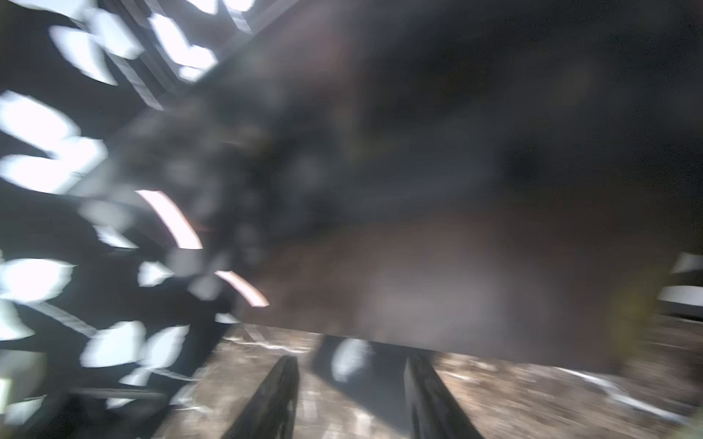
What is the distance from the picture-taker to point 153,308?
62.7 cm

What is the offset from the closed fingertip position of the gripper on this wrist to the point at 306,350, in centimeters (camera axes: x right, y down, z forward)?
(-10.2, 23.8, 50.6)

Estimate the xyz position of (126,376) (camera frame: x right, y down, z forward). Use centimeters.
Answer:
(-53.8, 34.4, 59.5)

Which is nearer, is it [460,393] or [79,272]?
[460,393]

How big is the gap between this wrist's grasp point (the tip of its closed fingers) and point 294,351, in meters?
0.59

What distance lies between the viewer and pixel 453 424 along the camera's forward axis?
0.199 ft

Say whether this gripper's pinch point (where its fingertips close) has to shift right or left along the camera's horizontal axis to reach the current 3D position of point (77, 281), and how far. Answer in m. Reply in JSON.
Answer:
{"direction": "left", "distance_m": 0.566}

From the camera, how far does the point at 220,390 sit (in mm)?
623

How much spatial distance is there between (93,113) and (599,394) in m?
1.05

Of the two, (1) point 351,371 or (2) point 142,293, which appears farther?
(2) point 142,293

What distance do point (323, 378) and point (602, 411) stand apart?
466mm

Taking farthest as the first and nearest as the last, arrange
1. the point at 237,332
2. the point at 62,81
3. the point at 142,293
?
the point at 237,332
the point at 142,293
the point at 62,81

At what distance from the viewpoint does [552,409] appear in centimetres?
37.7

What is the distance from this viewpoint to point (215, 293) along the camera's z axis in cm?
75.8

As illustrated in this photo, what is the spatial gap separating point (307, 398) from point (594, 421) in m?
0.48

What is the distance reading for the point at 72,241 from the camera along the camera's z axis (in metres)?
0.50

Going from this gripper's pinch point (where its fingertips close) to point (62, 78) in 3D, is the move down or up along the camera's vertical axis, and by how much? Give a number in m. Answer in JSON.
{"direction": "up", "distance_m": 0.320}

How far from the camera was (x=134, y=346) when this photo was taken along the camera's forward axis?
0.60 metres

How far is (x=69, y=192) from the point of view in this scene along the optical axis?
511 mm

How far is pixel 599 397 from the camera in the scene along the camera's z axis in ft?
1.20

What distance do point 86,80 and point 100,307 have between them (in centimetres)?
45.4

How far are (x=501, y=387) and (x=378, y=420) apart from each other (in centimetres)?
22.1

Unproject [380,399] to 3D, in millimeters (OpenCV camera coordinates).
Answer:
(61, 310, 465)

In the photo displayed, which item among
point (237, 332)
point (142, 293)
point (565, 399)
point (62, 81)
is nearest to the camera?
point (565, 399)

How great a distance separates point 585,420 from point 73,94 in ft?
3.45

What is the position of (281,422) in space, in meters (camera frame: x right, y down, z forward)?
(-0.021, 0.060, 0.079)

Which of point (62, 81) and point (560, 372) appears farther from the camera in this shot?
point (62, 81)
